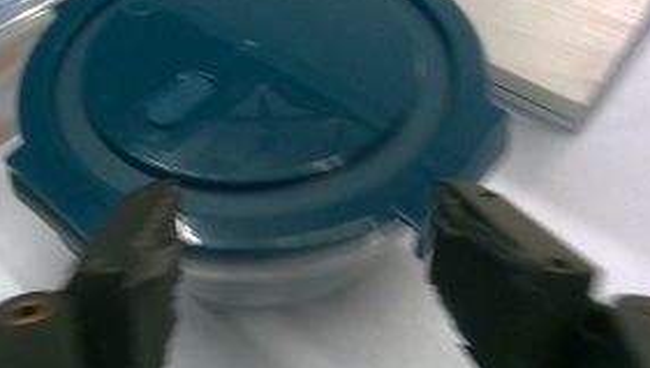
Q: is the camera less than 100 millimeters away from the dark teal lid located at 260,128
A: No.
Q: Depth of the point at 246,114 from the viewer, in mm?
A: 152
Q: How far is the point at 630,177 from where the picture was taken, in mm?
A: 228
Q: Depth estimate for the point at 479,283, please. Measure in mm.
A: 82
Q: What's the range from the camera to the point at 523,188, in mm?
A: 221
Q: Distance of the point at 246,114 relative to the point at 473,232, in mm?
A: 88
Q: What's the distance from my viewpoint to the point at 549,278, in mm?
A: 72
